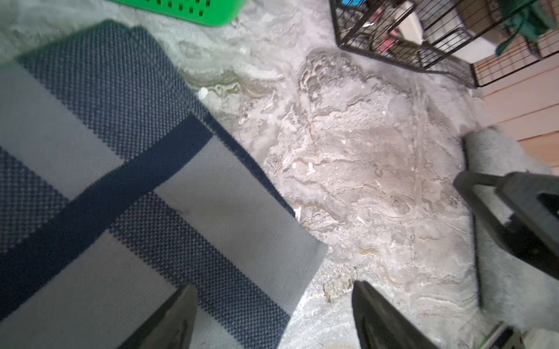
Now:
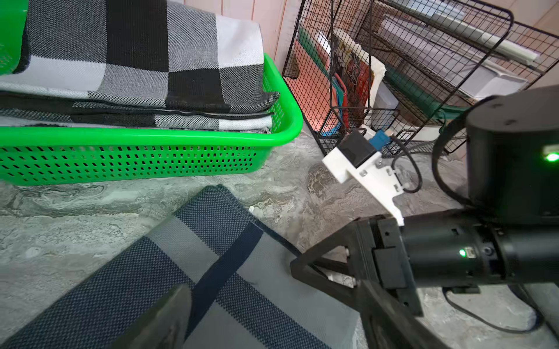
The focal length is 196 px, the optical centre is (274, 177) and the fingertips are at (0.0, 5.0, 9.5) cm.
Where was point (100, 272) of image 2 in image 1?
out of view
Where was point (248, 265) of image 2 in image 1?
[176, 184]
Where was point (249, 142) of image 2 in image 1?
out of view
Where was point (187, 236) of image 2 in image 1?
[48, 112]
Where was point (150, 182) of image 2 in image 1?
out of view
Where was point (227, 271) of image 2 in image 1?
[137, 187]
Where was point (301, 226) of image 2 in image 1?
[276, 137]
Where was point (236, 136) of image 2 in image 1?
out of view
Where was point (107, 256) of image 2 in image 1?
out of view
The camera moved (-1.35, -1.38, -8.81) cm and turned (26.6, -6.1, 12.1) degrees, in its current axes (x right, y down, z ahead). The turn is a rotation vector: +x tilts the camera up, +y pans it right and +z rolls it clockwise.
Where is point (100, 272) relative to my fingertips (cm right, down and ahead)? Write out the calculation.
Match in image 1: out of view, so can't triangulate
Depth by eye: about 17.3 cm
Right of the camera: about -15.4 cm
Down from the camera: about 7.8 cm
From the fingertips = (right, down, depth) - fingertips = (-15.4, 7.8, 17.3) - (0.0, 5.0, 9.5) = (-15.4, 2.8, 7.8) cm
Between the fingers? no
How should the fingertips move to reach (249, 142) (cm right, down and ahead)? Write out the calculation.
Match in image 1: out of view, so can't triangulate
Depth by eye: about 20.5 cm
Right of the camera: about -2.6 cm
Down from the camera: about -3.5 cm
From the fingertips = (right, down, depth) - fingertips = (-2.6, -3.5, 20.5) - (0.0, 5.0, 9.5) = (-2.6, -8.5, 11.0) cm
Between the fingers? no
